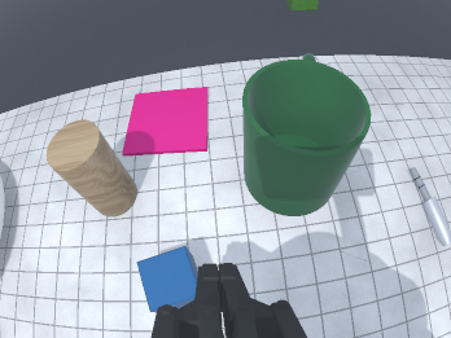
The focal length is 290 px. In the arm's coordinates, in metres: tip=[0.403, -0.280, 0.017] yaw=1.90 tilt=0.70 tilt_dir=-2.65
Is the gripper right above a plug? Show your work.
Plug: pixel (433, 211)
Spot straight below the gripper: (222, 289)
Offset right in the picture ≈ 0.164 m
Offset up in the picture ≈ 0.033 m
Picture right, in the arm's axes = (cos(yaw), sin(yaw)) = (cos(1.90), sin(1.90)) = (-0.323, 0.946)
Picture up, in the arm's axes = (-sin(yaw), cos(yaw)) = (-0.946, -0.323)
Move = offset right · picture right + offset up · picture up = 0.164 · (-0.323, 0.946) + 0.033 · (-0.946, -0.323) = (-0.084, 0.144) m
New position = tip + move = (0.403, -0.280) + (-0.084, 0.144) = (0.319, -0.136) m
Distance to move = √((-0.084)² + 0.144²) = 0.167 m
Lined up (within 0.02 m)? 0.167 ≥ 0.02, so no
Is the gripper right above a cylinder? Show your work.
Cylinder: pixel (92, 167)
Spot straight below the gripper: (222, 289)
Offset right in the picture ≈ -0.068 m
Offset up in the picture ≈ 0.062 m
Picture right, in the arm's axes = (cos(yaw), sin(yaw)) = (cos(1.90), sin(1.90)) = (-0.323, 0.946)
Picture up, in the arm's axes = (-sin(yaw), cos(yaw)) = (-0.946, -0.323)
Move = offset right · picture right + offset up · picture up = -0.068 · (-0.323, 0.946) + 0.062 · (-0.946, -0.323) = (-0.037, -0.084) m
New position = tip + move = (0.403, -0.280) + (-0.037, -0.084) = (0.366, -0.364) m
Distance to move = √((-0.037)² + (-0.084)²) = 0.092 m
Lined up (within 0.02 m)? 0.092 ≥ 0.02, so no
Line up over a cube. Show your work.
Cube: pixel (169, 279)
Spot straight below the gripper: (222, 289)
Offset right in the picture ≈ -0.028 m
Offset up in the picture ≈ 0.003 m
Picture right, in the arm's axes = (cos(yaw), sin(yaw)) = (cos(1.90), sin(1.90)) = (-0.323, 0.946)
Picture up, in the arm's axes = (-sin(yaw), cos(yaw)) = (-0.946, -0.323)
Move = offset right · picture right + offset up · picture up = -0.028 · (-0.323, 0.946) + 0.003 · (-0.946, -0.323) = (0.006, -0.027) m
New position = tip + move = (0.403, -0.280) + (0.006, -0.027) = (0.409, -0.307) m
Distance to move = √(0.006² + (-0.027)²) = 0.028 m
Lined up before the move (within 0.02 m)? 0.028 ≥ 0.02, so no
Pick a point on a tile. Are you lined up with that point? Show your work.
Tile: pixel (167, 122)
Spot straight below the gripper: (222, 289)
Offset right in the picture ≈ -0.040 m
Offset up in the picture ≈ 0.140 m
Picture right, in the arm's axes = (cos(yaw), sin(yaw)) = (cos(1.90), sin(1.90)) = (-0.323, 0.946)
Picture up, in the arm's axes = (-sin(yaw), cos(yaw)) = (-0.946, -0.323)
Move = offset right · picture right + offset up · picture up = -0.040 · (-0.323, 0.946) + 0.140 · (-0.946, -0.323) = (-0.120, -0.083) m
New position = tip + move = (0.403, -0.280) + (-0.120, -0.083) = (0.283, -0.363) m
Distance to move = √((-0.120)² + (-0.083)²) = 0.146 m
Lined up (within 0.02 m)? 0.146 ≥ 0.02, so no
